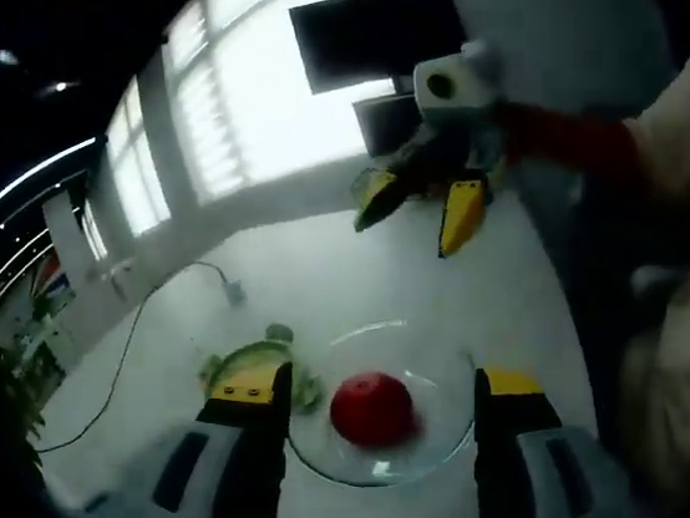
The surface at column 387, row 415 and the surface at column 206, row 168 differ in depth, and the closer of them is the surface at column 387, row 415.
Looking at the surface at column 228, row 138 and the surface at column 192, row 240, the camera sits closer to the surface at column 228, row 138.
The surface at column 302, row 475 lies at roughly 17.8 centimetres from the camera.
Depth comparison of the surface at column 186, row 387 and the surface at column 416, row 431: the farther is the surface at column 186, row 387.
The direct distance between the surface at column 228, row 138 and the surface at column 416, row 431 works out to 191.6 centimetres.
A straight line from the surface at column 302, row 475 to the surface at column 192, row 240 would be 253.2 centimetres long.
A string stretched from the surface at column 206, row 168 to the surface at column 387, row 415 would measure 211.3 centimetres.
